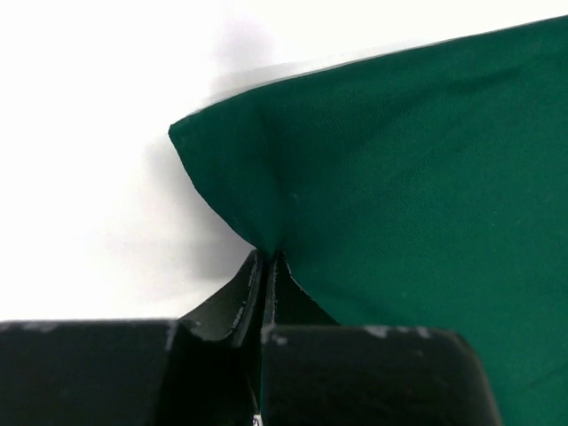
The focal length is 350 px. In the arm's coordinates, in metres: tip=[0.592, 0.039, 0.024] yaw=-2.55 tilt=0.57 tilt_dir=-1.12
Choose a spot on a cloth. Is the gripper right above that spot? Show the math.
Cloth: pixel (399, 177)
Where the gripper would land: (270, 253)
Offset right in the image ≈ 0.054 m
Offset up in the image ≈ 0.034 m
Image right, in the arm's axes = (cos(yaw), sin(yaw)) = (cos(-2.55), sin(-2.55)) = (-0.830, -0.558)
Image up, in the arm's axes = (-sin(yaw), cos(yaw)) = (0.558, -0.830)
Move = offset right · image right + offset up · image up = 0.054 · (-0.830, -0.558) + 0.034 · (0.558, -0.830) = (-0.026, -0.058) m
New position = tip + move = (0.592, 0.039) + (-0.026, -0.058) = (0.566, -0.019) m
Distance to move = √((-0.026)² + (-0.058)²) = 0.064 m
Lined up (within 0.02 m)? 0.064 ≥ 0.02, so no
